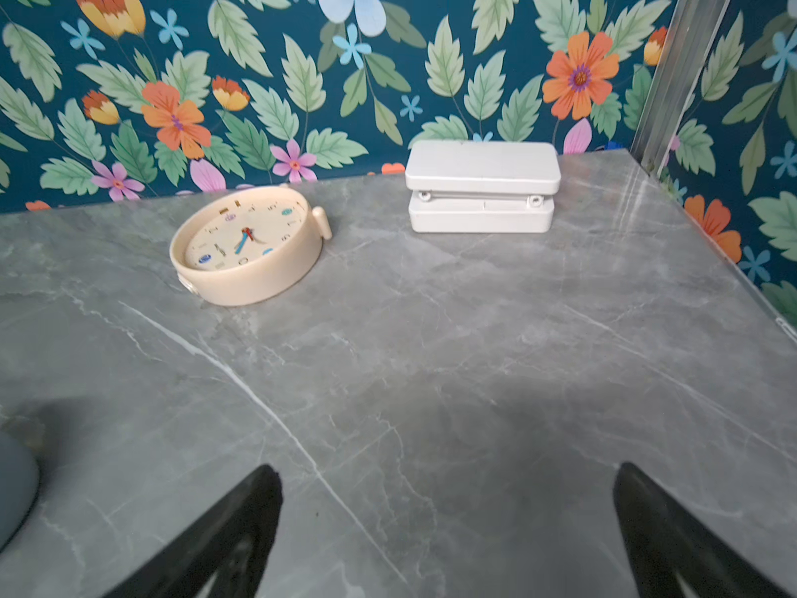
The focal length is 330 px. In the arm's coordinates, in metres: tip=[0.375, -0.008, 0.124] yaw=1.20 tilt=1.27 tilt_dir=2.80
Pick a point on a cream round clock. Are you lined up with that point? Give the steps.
Cream round clock: at (247, 249)
Where the gripper would land if lowered vertically: (457, 558)
Gap right in the picture ≈ -0.175 m
Gap up in the picture ≈ 0.205 m
Picture right, in the arm's axes = (cos(yaw), sin(yaw)) = (cos(1.20), sin(1.20)) = (0.362, 0.932)
Picture up, in the arm's axes = (-sin(yaw), cos(yaw)) = (-0.932, 0.362)
Move = gap right × picture right + gap up × picture up = -0.175 × (0.362, 0.932) + 0.205 × (-0.932, 0.362) = (-0.254, -0.089) m
Goal = tip + move = (0.375, -0.008) + (-0.254, -0.089) = (0.121, -0.097) m
Length of the move = √((-0.254)² + (-0.089)²) = 0.269 m
Lined up (within 0.02 m)? 0.269 ≥ 0.02, so no
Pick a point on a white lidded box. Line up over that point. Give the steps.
White lidded box: at (481, 192)
Where the gripper would land if lowered vertically: (457, 558)
Gap right in the picture ≈ 0.035 m
Gap up in the picture ≈ 0.229 m
Picture right, in the arm's axes = (cos(yaw), sin(yaw)) = (cos(1.20), sin(1.20)) = (0.362, 0.932)
Picture up, in the arm's axes = (-sin(yaw), cos(yaw)) = (-0.932, 0.362)
Move = gap right × picture right + gap up × picture up = 0.035 × (0.362, 0.932) + 0.229 × (-0.932, 0.362) = (-0.201, 0.116) m
Goal = tip + move = (0.375, -0.008) + (-0.201, 0.116) = (0.174, 0.108) m
Length of the move = √((-0.201)² + 0.116²) = 0.232 m
Lined up to begin with (within 0.02 m)? 0.232 ≥ 0.02, so no
